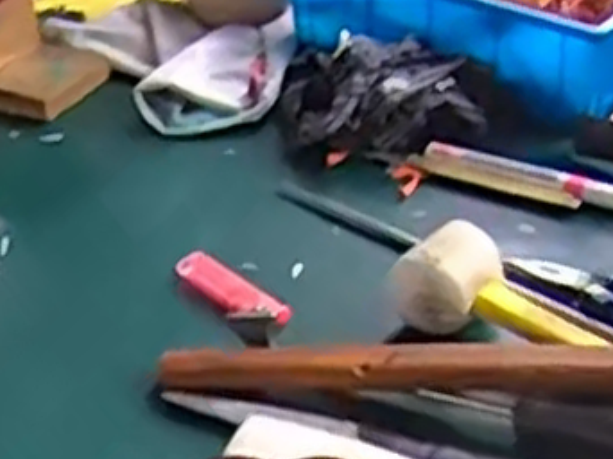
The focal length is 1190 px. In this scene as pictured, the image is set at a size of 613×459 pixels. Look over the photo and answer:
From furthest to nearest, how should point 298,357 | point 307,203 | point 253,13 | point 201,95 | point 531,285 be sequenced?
point 253,13, point 201,95, point 307,203, point 531,285, point 298,357

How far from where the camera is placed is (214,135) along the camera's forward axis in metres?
0.852

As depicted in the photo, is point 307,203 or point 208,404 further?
point 307,203

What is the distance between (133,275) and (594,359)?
295mm

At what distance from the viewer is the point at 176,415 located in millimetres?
618

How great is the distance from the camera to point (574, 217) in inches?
30.18

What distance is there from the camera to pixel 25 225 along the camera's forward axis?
2.573 feet

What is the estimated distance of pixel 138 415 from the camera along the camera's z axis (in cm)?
62.5

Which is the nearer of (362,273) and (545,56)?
(362,273)

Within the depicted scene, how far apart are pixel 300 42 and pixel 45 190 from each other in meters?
0.250

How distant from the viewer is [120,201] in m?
0.808

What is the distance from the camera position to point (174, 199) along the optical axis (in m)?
0.803

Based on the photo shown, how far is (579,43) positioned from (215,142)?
26.6 cm

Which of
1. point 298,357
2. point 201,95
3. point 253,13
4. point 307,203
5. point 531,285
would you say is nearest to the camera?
point 298,357

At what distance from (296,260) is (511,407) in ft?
0.611

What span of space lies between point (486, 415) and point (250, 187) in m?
0.273

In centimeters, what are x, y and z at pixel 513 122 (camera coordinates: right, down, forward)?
(14.9, -7.6, 84.6)

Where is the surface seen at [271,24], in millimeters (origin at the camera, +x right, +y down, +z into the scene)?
(-29, -170, 984)

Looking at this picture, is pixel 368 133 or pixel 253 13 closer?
pixel 368 133

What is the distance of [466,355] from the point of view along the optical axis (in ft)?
1.993

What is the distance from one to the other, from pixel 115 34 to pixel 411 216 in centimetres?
33.5

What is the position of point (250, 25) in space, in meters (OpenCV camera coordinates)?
(-0.046, -0.167, 0.977)

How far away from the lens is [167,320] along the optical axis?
27.42 inches
